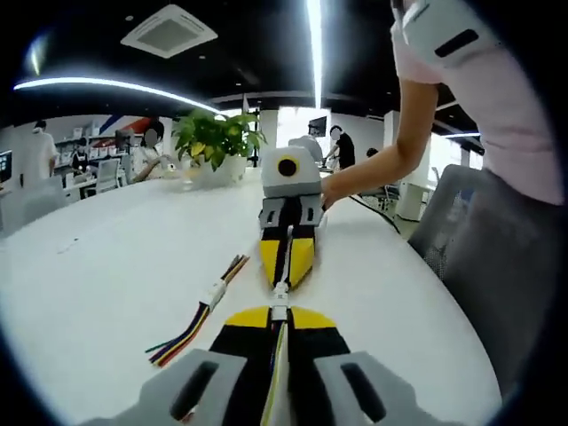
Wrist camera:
depth to the white plug near x=280, y=310:
12 cm
depth to the spot at pixel x=423, y=176:
364 cm
farther from lens, the spot at pixel x=225, y=70 or the spot at pixel x=420, y=179:
The spot at pixel x=420, y=179
the spot at pixel x=297, y=124 depth from viewpoint:
516 cm
the spot at pixel x=285, y=105 range from camera:
491 cm
distance from camera to the spot at pixel x=347, y=274:
20 cm
